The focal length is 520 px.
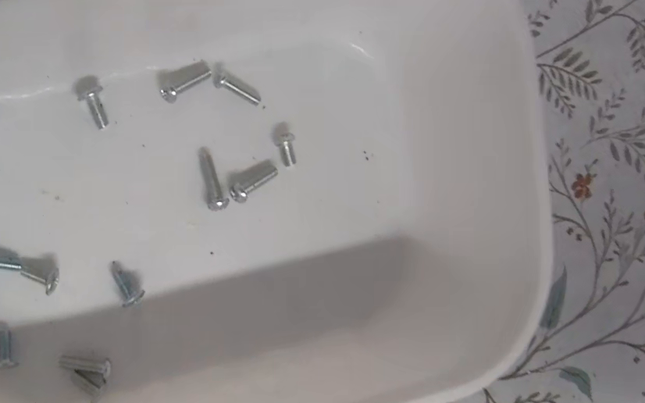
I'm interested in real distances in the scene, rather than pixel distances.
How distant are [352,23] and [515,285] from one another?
0.410 feet

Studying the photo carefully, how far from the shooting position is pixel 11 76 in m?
0.192

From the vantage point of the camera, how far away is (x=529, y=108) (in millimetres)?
247

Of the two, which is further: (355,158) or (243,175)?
(355,158)

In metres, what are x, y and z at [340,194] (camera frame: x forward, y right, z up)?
(0.267, 0.006, 0.002)

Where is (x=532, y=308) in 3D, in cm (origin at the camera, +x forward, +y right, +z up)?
(23.9, 7.6, -4.1)

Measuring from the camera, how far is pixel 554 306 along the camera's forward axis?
0.326 metres

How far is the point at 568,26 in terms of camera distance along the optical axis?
333mm

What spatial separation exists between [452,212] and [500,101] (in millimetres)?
52

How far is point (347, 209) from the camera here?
0.881 ft

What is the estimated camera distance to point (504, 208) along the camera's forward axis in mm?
259

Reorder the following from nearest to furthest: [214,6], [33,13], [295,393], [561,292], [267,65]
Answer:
[33,13] → [214,6] → [295,393] → [267,65] → [561,292]

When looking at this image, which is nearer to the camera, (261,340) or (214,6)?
(214,6)

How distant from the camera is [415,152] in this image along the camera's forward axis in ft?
0.941

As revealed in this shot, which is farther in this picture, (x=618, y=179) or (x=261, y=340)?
(x=618, y=179)

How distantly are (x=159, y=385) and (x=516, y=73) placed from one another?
0.605ft

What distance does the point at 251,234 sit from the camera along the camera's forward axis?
0.245 metres

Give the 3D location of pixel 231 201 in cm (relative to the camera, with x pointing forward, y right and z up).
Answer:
(24.1, -4.1, 0.0)

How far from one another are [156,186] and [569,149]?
0.216m

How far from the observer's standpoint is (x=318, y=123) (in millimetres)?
263

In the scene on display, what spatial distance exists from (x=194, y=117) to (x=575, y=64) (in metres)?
0.201

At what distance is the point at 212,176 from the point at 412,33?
10.7 cm

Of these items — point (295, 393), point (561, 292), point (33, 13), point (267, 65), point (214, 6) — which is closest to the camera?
point (33, 13)
